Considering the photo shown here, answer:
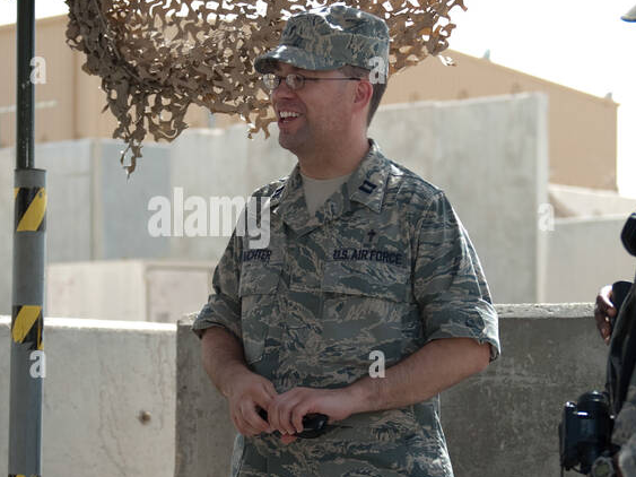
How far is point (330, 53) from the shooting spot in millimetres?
3273

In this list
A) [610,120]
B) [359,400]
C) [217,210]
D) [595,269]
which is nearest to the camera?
[359,400]

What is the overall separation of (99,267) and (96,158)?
8.54ft

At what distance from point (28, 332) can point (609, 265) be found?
20.9 m

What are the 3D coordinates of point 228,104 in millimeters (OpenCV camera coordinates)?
(-270, -404, 4096)

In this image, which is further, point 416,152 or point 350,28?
point 416,152

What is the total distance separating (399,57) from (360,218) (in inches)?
35.8

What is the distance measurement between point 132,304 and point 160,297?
0.52 meters

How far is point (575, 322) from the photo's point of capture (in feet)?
14.6

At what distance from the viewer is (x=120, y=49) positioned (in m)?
4.03

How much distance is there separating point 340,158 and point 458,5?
0.86 meters

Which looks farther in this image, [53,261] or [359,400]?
[53,261]

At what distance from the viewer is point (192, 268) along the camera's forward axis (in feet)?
81.1

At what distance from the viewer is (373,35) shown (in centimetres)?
336

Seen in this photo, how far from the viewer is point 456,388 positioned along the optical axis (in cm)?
464

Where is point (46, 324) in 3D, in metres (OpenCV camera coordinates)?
(-1.14, 0.36, 5.64)

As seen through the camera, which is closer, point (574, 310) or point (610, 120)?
point (574, 310)

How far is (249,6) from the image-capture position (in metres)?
4.00

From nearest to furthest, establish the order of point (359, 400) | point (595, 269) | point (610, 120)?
point (359, 400) → point (595, 269) → point (610, 120)

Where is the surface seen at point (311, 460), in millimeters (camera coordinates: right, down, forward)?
(-16, 517, 3155)

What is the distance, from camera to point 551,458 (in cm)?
447

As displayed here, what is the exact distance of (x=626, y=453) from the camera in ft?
7.40

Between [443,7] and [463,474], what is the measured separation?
5.20 ft
